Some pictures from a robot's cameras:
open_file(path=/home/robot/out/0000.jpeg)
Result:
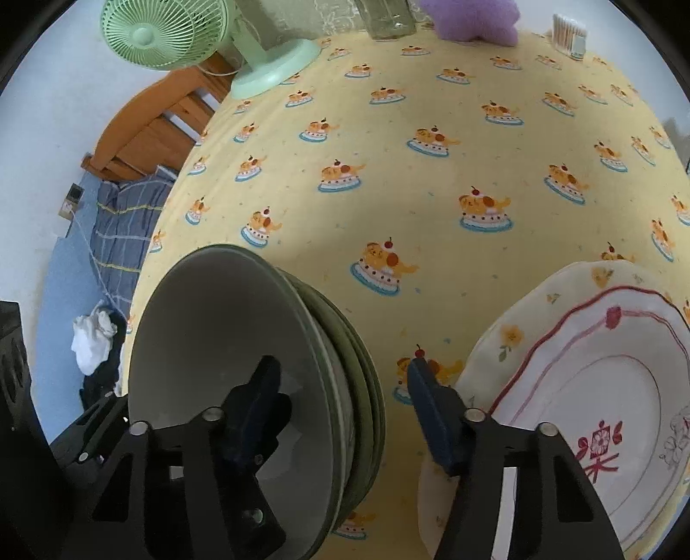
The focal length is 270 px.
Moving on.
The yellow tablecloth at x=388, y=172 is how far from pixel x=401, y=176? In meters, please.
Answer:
0.011 m
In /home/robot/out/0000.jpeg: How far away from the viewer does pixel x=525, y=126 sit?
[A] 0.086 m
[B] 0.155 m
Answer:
B
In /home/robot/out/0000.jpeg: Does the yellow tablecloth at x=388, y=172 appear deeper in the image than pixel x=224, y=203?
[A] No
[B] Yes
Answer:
A
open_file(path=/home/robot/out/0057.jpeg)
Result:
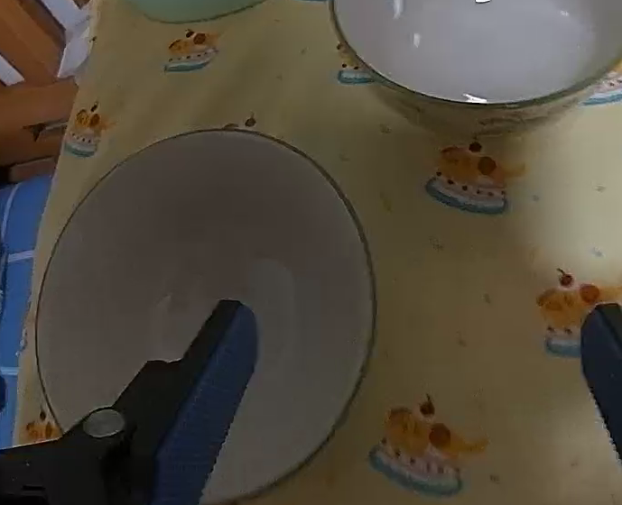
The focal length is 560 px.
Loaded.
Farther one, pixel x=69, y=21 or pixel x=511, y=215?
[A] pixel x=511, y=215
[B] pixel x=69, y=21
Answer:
B
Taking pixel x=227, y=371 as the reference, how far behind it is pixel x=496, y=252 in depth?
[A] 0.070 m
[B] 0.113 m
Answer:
B
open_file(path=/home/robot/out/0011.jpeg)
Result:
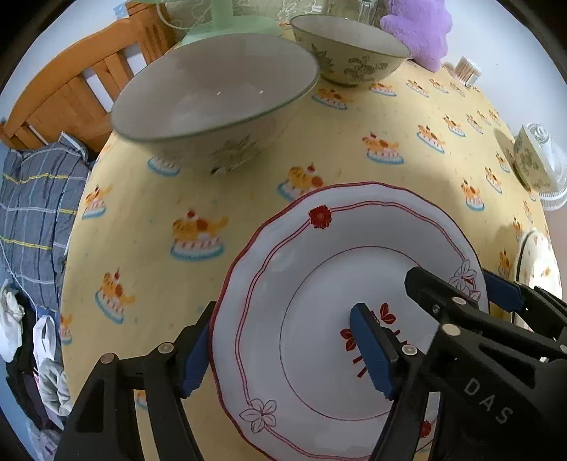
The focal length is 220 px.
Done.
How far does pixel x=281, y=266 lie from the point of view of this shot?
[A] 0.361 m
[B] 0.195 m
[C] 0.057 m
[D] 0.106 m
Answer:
D
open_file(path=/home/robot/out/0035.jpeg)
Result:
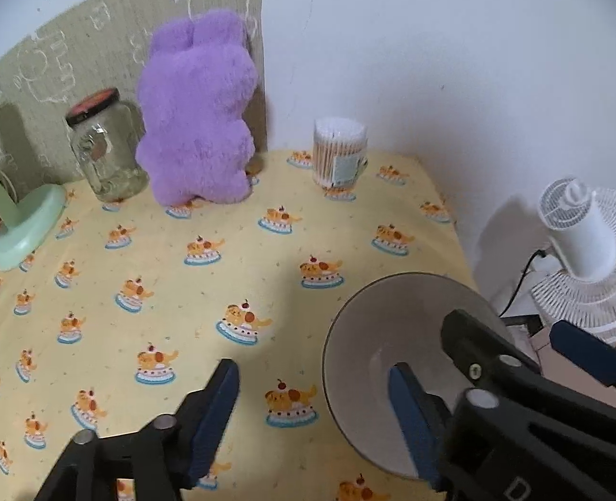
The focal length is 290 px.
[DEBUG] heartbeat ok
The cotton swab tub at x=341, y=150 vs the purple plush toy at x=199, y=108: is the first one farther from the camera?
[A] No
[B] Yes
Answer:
B
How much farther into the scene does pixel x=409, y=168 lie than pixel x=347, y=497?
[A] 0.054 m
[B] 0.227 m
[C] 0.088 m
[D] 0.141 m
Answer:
B
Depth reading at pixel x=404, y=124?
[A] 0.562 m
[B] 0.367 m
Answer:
B
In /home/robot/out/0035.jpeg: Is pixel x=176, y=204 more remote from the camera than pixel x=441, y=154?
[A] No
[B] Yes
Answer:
A
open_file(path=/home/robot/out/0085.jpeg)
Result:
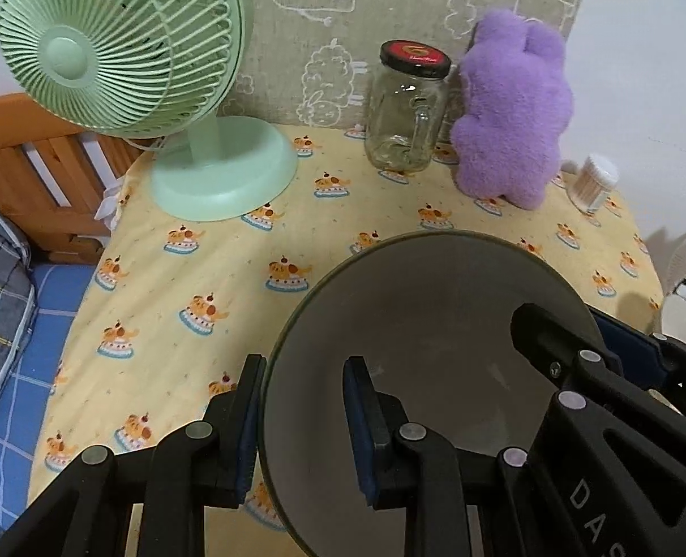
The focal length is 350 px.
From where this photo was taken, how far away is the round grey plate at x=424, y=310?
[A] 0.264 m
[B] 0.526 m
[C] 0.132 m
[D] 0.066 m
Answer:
C
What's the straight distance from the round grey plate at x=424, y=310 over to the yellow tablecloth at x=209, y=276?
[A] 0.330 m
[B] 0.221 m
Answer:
B
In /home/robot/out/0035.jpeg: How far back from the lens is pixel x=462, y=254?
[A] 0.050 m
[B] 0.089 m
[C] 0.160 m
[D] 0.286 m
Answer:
D
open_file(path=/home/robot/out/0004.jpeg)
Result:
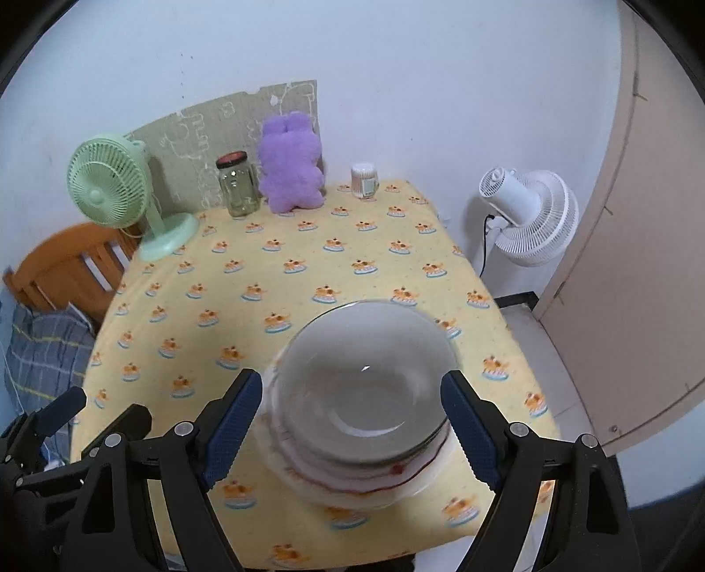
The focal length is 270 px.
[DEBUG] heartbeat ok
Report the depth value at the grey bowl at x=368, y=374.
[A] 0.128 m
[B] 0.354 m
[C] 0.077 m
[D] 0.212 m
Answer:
D
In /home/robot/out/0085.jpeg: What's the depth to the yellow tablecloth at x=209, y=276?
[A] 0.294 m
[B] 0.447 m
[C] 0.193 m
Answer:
A
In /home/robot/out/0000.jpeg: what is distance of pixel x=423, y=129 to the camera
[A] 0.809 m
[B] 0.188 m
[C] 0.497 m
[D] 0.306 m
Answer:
B
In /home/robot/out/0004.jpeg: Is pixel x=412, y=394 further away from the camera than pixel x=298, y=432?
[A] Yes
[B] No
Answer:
A
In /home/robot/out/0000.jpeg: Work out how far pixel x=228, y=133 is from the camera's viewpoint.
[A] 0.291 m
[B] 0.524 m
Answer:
A
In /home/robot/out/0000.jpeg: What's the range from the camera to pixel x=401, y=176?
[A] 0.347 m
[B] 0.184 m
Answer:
B
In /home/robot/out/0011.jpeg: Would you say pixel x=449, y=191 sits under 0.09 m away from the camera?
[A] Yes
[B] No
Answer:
B
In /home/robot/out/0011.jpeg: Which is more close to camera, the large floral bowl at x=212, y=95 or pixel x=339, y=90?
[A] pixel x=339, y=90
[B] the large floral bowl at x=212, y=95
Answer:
B
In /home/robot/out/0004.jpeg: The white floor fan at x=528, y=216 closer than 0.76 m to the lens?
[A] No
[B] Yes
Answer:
B
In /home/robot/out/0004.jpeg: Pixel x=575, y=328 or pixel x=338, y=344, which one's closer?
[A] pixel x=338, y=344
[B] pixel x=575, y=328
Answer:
A
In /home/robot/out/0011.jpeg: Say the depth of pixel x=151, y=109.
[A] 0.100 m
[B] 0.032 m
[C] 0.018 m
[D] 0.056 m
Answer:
A
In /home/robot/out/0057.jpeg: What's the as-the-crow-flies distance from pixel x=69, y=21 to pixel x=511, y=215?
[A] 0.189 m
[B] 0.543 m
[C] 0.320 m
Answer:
B
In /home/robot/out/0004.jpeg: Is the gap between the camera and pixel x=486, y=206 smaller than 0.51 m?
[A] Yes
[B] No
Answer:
B
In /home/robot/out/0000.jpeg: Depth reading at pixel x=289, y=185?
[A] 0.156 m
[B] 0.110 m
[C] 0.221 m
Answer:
C
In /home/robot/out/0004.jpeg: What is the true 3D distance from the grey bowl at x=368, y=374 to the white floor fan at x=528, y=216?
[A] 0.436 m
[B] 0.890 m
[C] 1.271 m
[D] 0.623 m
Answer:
D
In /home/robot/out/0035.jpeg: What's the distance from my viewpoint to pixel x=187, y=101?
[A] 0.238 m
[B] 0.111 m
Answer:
A
